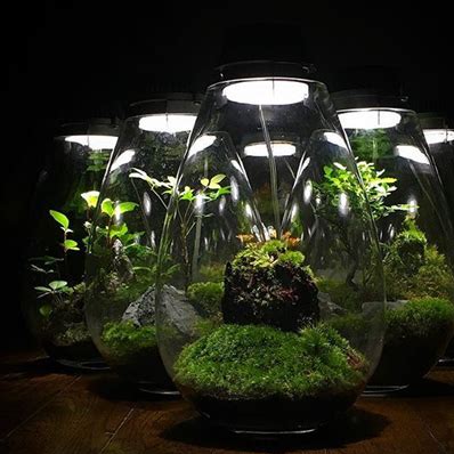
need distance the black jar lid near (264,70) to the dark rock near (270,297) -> 160 millimetres
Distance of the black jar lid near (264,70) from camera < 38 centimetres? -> No
